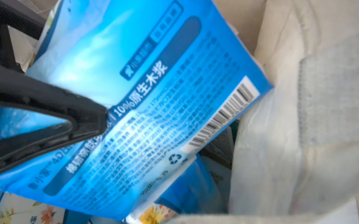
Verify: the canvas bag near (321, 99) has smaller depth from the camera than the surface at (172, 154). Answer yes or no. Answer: yes
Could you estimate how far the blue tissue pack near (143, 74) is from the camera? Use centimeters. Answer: The depth is 9.4 cm.
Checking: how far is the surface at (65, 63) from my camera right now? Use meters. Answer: Approximately 0.084 m.
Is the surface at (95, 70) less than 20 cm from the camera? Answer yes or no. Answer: yes
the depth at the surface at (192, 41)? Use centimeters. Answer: It's about 8.9 cm away.
